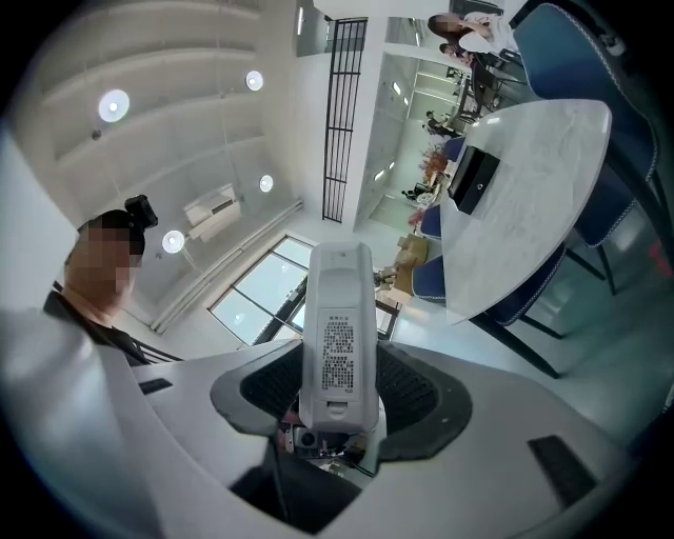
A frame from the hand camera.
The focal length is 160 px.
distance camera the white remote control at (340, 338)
Around 9.6 centimetres
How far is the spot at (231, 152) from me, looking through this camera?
Around 337.1 centimetres
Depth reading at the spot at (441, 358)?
Around 6.9 centimetres
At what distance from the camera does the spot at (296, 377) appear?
Around 9.3 centimetres
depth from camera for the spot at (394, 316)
Around 392.1 centimetres
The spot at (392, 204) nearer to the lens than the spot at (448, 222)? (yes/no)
No
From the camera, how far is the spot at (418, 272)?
Around 76.0 centimetres
